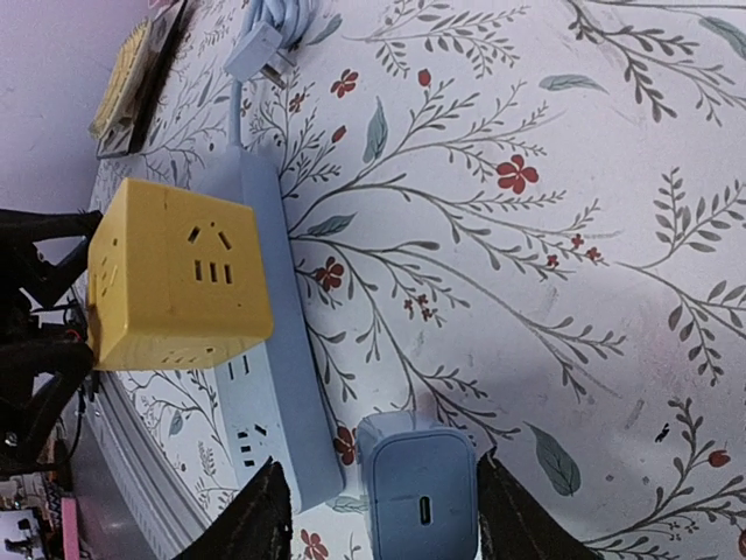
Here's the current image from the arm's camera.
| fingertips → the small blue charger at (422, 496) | 1.2 centimeters. |
